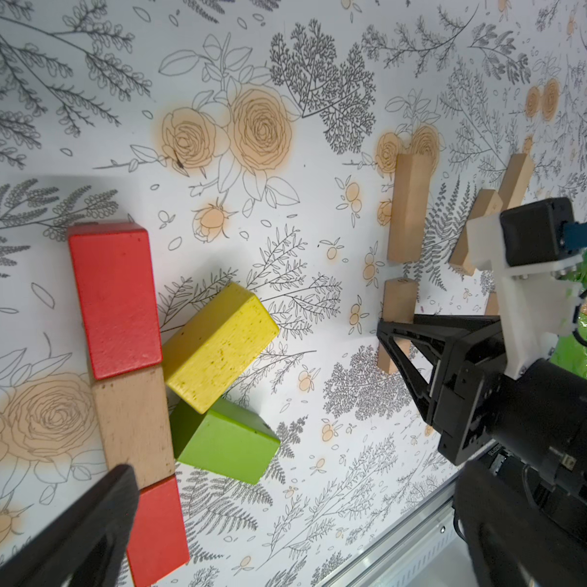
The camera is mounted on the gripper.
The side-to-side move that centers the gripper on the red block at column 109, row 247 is 3 in to the left.
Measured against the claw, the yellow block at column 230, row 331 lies left.
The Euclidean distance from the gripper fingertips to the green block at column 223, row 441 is 4 in.
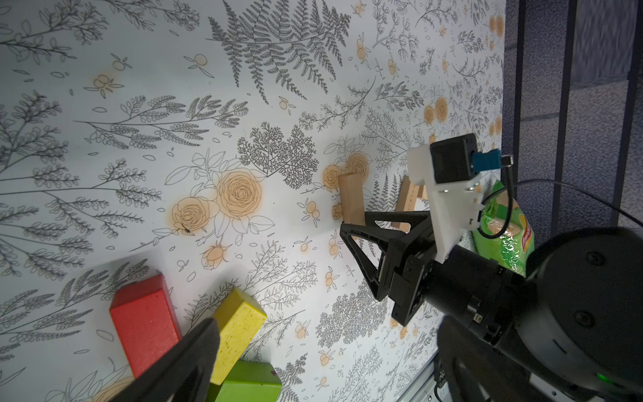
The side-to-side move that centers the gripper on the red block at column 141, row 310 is 5 in to the left.
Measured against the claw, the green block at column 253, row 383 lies left.
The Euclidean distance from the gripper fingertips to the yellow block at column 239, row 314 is 5 in.
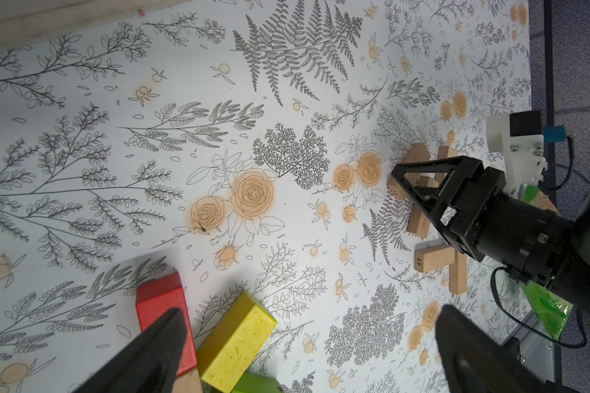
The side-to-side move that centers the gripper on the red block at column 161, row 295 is 4 in to the left.
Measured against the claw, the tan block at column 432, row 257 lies right.
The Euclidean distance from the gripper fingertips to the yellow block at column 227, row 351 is 6 in.
